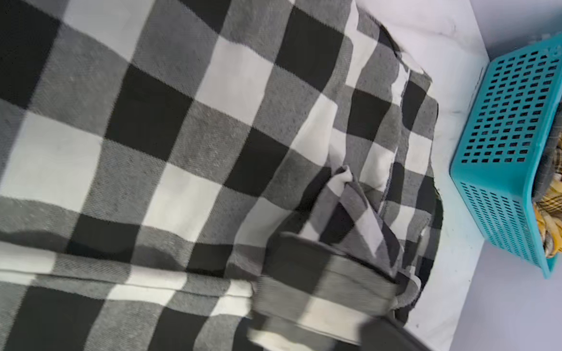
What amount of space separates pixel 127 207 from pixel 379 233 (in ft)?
0.72

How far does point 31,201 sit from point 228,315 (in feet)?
0.49

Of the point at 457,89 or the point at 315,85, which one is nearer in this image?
the point at 315,85

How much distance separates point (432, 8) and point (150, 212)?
39.8cm

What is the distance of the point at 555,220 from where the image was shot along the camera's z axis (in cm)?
61.3

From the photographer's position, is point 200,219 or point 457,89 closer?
point 200,219

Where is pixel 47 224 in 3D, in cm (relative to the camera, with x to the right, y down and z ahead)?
(-12.2, 2.4, 15.7)

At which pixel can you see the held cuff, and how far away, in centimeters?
(326,292), 16.9 centimeters

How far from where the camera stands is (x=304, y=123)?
23.0cm

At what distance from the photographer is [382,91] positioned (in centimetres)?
32.4

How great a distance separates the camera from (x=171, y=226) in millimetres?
198

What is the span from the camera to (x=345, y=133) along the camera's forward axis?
0.33 meters

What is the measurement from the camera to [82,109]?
15.5 centimetres

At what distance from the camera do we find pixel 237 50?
20.2 cm

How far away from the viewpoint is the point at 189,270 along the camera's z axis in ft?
0.69

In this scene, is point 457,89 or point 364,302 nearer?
point 364,302

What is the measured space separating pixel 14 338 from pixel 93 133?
109mm

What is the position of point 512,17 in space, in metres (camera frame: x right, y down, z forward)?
(0.326, -0.207, 0.519)
